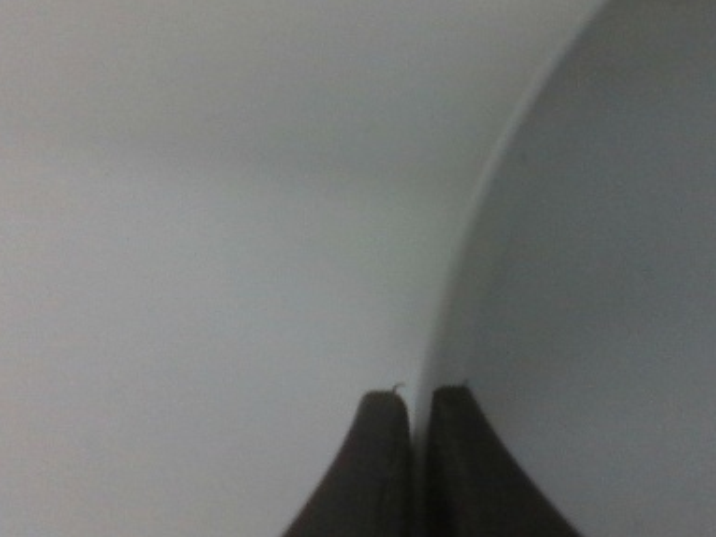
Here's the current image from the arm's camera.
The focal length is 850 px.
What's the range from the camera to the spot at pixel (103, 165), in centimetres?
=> 14.1 centimetres.
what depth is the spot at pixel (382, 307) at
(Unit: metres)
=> 0.151 metres.
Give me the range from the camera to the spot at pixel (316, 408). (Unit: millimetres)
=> 150 millimetres.
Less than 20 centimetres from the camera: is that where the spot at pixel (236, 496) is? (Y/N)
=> Y.
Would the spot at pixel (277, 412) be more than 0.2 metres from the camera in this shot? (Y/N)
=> N.
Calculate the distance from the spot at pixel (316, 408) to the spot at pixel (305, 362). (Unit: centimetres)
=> 0.9 centimetres.
